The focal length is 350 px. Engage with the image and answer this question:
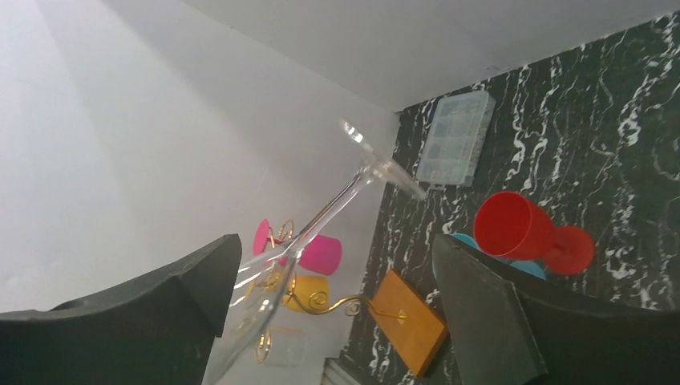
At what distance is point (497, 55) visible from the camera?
69.2 cm

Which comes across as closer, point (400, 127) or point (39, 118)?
point (39, 118)

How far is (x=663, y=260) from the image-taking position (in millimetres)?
424

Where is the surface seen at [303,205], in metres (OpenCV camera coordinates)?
(-0.099, 0.026, 0.927)

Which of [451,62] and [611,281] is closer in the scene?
[611,281]

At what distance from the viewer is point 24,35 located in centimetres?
64.9

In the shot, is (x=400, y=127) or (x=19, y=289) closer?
(x=19, y=289)

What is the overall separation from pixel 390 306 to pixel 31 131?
0.802m

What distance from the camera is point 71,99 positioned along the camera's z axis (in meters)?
0.684

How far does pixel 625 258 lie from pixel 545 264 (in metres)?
0.104

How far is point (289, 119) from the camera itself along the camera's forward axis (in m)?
0.909

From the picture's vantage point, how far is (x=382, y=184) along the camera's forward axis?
39.97 inches

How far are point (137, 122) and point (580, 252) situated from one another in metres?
0.854

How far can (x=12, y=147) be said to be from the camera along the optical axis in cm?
64.1

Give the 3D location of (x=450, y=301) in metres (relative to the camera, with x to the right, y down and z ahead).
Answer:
(0.040, 0.038, 0.126)

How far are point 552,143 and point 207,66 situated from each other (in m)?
0.740

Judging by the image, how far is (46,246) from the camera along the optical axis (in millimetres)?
664
